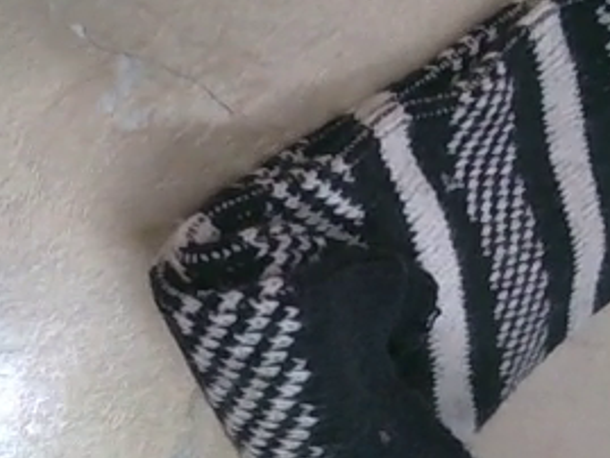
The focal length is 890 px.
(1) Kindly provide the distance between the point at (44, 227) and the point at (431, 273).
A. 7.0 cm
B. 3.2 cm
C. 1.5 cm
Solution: A
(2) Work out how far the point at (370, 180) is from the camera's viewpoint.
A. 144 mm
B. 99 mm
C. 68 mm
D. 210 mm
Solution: A
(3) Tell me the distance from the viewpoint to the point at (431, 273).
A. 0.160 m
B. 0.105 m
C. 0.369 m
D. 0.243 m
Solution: A
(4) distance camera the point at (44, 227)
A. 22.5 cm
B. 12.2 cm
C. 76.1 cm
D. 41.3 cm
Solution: B
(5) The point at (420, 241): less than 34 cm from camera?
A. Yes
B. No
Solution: A
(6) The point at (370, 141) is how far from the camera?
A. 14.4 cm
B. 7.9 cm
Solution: A
